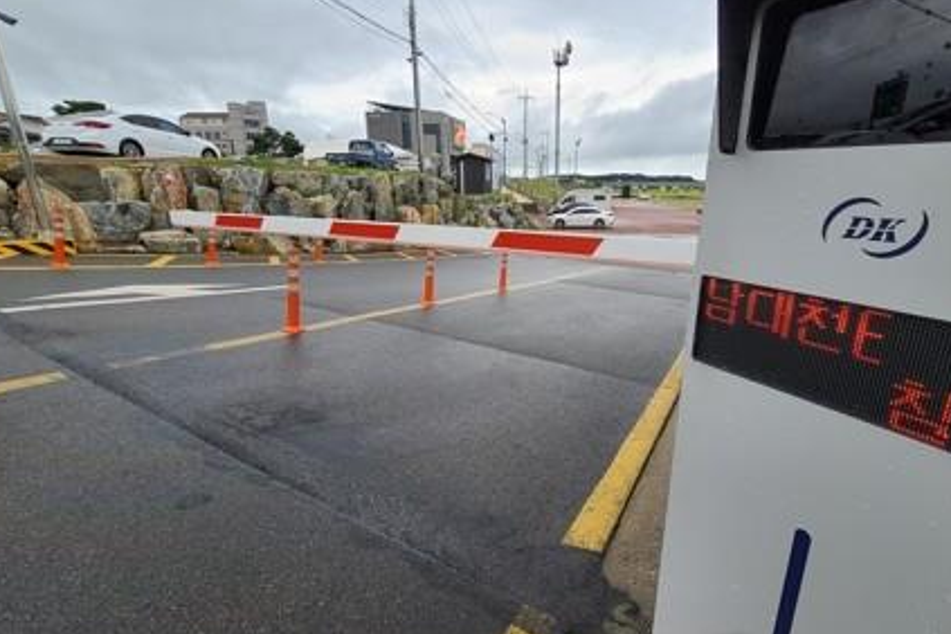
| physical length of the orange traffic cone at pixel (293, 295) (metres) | 0.8 |
